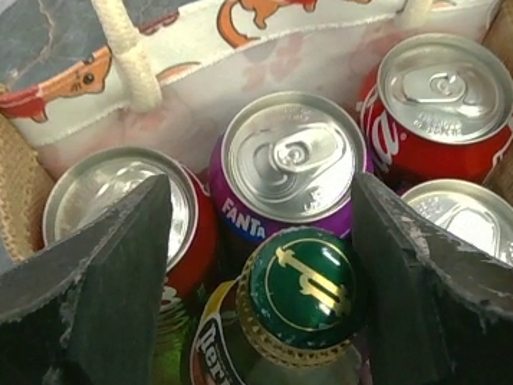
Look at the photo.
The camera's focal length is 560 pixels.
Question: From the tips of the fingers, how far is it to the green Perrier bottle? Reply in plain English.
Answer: The straight-line distance between the gripper tips and the green Perrier bottle is 4.5 cm.

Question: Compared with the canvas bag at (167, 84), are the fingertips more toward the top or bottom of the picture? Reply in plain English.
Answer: The fingertips are closer to the bottom edge than the canvas bag at (167, 84).

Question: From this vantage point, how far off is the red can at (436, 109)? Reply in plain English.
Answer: The estimated depth of the red can at (436, 109) from the camera is 21.6 cm.

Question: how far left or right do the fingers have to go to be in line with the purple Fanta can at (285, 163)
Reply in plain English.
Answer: For the fingers to line up with the purple Fanta can at (285, 163), the hand should shift 0.9 cm to the right.

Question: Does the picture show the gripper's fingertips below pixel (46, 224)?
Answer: No.

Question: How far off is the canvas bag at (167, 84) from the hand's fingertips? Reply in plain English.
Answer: Distance from the claw tips to the canvas bag at (167, 84) is estimated at 8.0 cm.

